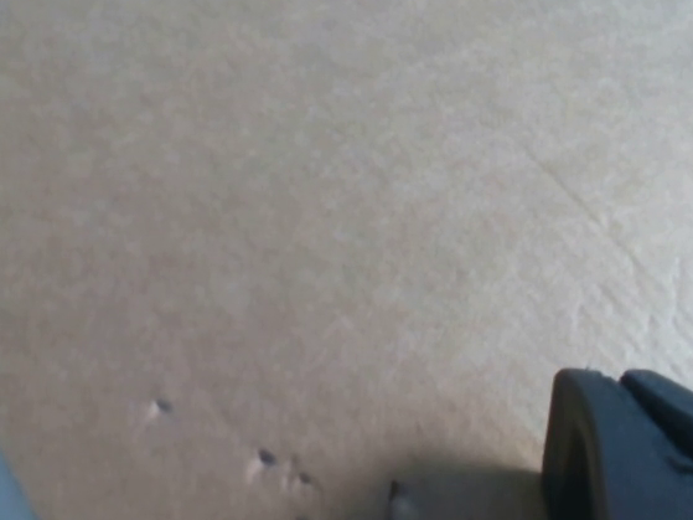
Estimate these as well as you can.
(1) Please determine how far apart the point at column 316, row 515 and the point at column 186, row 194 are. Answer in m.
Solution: Approx. 0.060 meters.
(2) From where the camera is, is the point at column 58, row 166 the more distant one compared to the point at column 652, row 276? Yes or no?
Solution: No.
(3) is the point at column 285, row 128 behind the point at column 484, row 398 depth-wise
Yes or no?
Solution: Yes.
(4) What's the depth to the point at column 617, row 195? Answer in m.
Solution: Approx. 0.164 meters.
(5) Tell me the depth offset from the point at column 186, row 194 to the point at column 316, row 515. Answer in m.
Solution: Approx. -0.024 meters.
